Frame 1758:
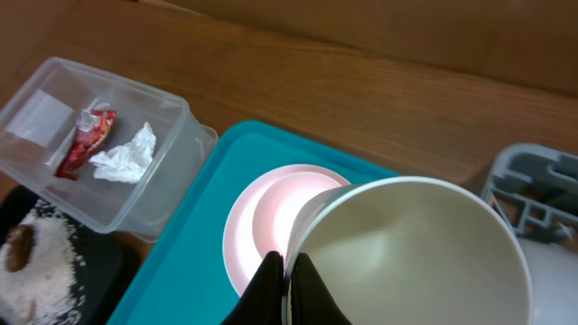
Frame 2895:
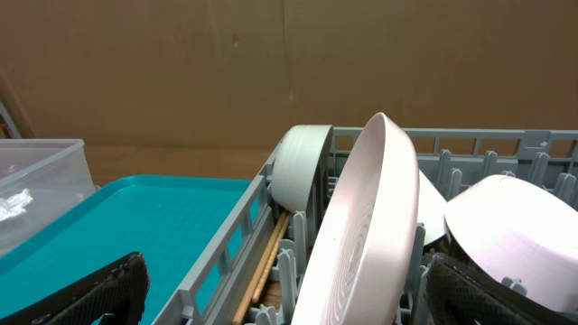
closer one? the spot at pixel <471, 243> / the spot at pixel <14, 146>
The spot at pixel <471, 243> is nearer.

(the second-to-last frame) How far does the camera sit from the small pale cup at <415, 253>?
Somewhere near 5.1 in.

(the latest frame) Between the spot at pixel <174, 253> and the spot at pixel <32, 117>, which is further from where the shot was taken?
The spot at pixel <32, 117> lies farther out.

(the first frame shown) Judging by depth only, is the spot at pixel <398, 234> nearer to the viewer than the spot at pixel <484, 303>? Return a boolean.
False

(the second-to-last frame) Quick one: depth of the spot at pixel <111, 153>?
I'd estimate 18.6 in.

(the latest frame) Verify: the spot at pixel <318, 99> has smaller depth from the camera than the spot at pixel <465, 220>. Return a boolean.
False

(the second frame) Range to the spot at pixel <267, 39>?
That's 21.9 in.

